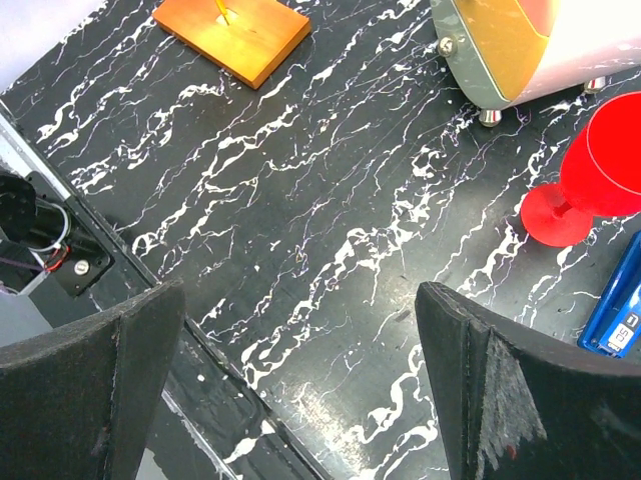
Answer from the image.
the surface at 490,404 observed depth: 89mm
far object the surface at 269,169 vs the surface at 71,452: the surface at 269,169
point-to-point distance the surface at 490,404–the surface at 204,173: 481mm
distance camera to the surface at 138,451: 108mm
the surface at 180,268 distance from lens: 482mm
camera depth of the surface at 559,446: 67mm
